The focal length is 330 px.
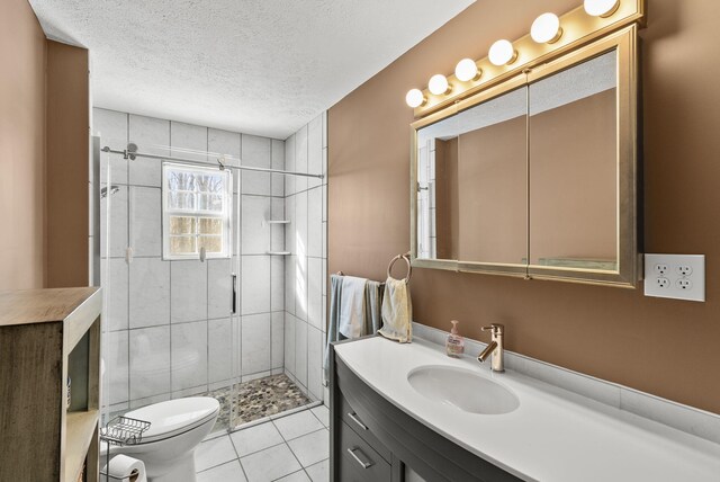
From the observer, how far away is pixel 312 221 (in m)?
2.84

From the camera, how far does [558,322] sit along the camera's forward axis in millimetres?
1125

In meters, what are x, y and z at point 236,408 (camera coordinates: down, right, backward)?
(1.25, -0.92, -2.49)

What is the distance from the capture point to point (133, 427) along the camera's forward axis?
1.75 meters

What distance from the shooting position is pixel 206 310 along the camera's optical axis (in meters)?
2.48

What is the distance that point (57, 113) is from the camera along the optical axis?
179 centimetres

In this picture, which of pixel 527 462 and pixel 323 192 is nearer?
pixel 527 462

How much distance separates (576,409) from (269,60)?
214 cm

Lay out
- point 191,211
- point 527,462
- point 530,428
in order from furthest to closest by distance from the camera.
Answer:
point 191,211
point 530,428
point 527,462

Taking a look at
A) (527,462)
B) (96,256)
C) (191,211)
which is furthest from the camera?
(191,211)

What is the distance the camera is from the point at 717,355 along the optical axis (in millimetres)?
810

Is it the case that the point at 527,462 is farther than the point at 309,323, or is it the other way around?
the point at 309,323

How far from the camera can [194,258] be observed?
95.3 inches

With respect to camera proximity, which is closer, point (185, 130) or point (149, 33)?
point (149, 33)

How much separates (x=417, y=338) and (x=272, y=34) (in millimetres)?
1706

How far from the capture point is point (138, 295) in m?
2.25

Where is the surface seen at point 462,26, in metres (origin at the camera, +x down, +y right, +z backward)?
(-0.95, 0.46, -1.47)

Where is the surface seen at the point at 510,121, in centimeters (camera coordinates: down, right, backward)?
(-45, 56, -125)

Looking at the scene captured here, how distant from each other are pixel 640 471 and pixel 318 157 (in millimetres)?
2527

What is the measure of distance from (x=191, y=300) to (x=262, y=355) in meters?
1.07

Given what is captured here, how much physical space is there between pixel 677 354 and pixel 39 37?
9.32ft

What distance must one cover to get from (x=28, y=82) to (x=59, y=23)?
36 centimetres

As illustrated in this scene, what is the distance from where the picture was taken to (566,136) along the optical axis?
1076 mm
